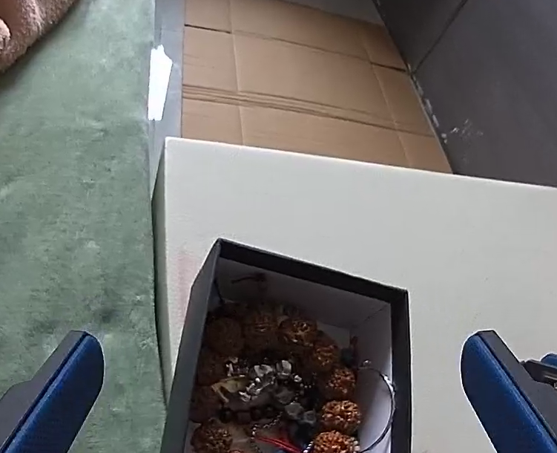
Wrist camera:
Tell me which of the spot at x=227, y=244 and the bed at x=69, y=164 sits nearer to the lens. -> Between the spot at x=227, y=244 and the bed at x=69, y=164, the one more in the foreground is the spot at x=227, y=244.
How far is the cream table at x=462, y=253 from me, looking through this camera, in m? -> The cream table at x=462, y=253 sits 0.346 m from the camera.
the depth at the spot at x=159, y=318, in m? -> The depth of the spot at x=159, y=318 is 0.250 m.
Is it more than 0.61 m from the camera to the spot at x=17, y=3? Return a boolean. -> False
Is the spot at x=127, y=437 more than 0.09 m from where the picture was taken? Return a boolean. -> True
